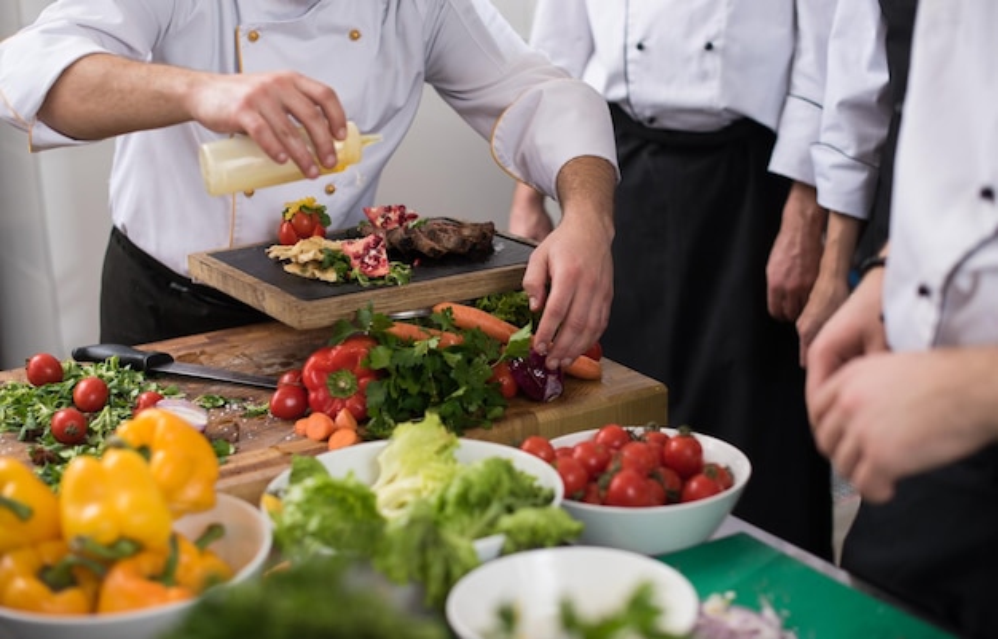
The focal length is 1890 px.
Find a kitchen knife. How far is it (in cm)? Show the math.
Position in the image: (166, 365)
Edge pixels: (74, 349), (276, 384)
Apparent size = sqrt((276 - 74)^2 + (384 - 349)^2) = 205 px
Real size: about 23.2 cm
Distance = focal length * real size / apparent size = 1890 * 23.2 / 205 = 213.9 cm
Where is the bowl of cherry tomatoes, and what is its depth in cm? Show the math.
Position in the image: (646, 485)
Edge pixels: (520, 446), (743, 491)
Apparent size = sqrt((743 - 520)^2 + (491 - 446)^2) = 227 px
Real size: about 20.7 cm
Distance = focal length * real size / apparent size = 1890 * 20.7 / 227 = 172.3 cm
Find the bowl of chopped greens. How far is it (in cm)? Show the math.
Position in the image: (418, 505)
Edge pixels: (262, 505), (577, 521)
Apparent size = sqrt((577 - 262)^2 + (521 - 505)^2) = 315 px
Real size: about 27.1 cm
Distance = focal length * real size / apparent size = 1890 * 27.1 / 315 = 162.6 cm
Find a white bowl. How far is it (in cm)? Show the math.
Position in the image: (463, 451)
Edge pixels: (284, 470), (561, 483)
Apparent size = sqrt((561 - 284)^2 + (483 - 470)^2) = 277 px
Real size: about 25.9 cm
Distance = focal length * real size / apparent size = 1890 * 25.9 / 277 = 176.7 cm
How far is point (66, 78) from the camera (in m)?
2.05
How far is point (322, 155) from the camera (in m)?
1.89
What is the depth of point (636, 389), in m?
2.07
